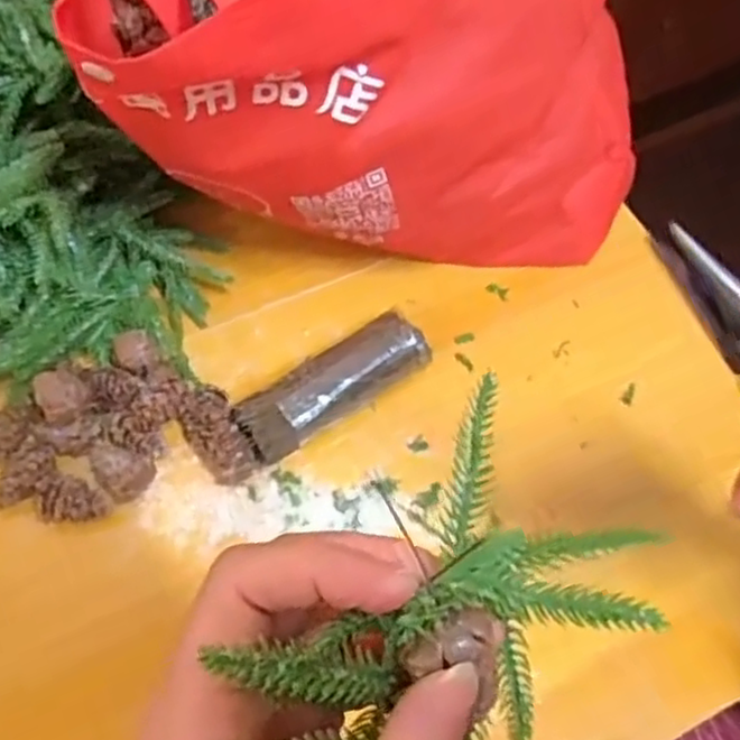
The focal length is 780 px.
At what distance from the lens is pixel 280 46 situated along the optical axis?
11.78 inches

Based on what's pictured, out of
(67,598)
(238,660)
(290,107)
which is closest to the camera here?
(238,660)

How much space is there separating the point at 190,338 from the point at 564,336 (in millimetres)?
219

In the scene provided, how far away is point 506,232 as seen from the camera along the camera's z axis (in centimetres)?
46.9

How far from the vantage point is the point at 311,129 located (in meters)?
0.346

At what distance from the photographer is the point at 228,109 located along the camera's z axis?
33.3 cm

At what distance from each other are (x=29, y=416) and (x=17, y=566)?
7.6 centimetres

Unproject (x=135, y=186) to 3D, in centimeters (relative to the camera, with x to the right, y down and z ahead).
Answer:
(-13.8, -10.8, 46.2)

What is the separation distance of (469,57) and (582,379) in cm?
18.6

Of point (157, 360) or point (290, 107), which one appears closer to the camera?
point (290, 107)

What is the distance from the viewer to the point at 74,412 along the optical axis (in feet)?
1.275

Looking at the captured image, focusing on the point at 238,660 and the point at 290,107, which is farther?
the point at 290,107

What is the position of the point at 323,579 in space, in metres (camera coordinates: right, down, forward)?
(-0.010, 0.045, 0.170)

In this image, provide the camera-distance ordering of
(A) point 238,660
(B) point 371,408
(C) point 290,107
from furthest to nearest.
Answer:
(B) point 371,408 > (C) point 290,107 > (A) point 238,660

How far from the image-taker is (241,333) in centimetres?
45.5

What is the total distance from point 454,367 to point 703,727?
224 mm

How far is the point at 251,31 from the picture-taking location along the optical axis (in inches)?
11.37

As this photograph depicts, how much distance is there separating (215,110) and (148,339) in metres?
0.137

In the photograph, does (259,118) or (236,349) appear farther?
(236,349)

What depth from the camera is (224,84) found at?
323mm

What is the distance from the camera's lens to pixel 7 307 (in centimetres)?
41.4

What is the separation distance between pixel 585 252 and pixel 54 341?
31.7 centimetres

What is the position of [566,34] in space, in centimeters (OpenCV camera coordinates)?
(10.1, -17.3, 40.4)
